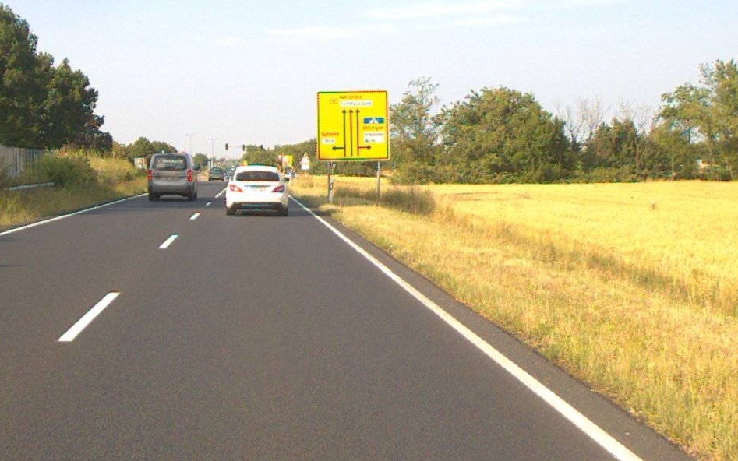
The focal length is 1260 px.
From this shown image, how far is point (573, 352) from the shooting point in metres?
10.5

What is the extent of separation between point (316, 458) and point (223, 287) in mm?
9114

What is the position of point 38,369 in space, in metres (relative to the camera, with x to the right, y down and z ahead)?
(-2.46, 0.99, 9.31)

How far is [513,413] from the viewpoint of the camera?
7.97 m

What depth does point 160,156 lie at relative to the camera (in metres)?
49.8

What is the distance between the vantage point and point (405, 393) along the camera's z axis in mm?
8704

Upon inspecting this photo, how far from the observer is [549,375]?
31.4 ft

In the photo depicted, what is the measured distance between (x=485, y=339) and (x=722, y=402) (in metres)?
3.92

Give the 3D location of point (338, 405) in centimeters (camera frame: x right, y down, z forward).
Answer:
(-20, 107, 818)

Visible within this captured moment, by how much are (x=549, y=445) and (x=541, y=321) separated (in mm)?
5203

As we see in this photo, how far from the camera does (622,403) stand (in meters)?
8.56

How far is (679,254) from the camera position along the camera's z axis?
2373 cm

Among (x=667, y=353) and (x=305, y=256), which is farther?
(x=305, y=256)

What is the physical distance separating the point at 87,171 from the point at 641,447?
162 ft

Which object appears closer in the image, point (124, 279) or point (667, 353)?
point (667, 353)

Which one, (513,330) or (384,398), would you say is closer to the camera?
(384,398)

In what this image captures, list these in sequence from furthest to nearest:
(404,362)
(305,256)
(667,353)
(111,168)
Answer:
(111,168) → (305,256) → (667,353) → (404,362)

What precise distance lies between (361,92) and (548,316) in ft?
161

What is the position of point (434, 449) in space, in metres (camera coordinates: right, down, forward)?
(0.35, 1.14, 6.99)

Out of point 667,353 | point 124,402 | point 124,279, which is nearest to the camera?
point 124,402

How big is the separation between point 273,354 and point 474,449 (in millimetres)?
3409

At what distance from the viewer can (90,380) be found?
8.84 metres

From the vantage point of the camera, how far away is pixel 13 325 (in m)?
11.8
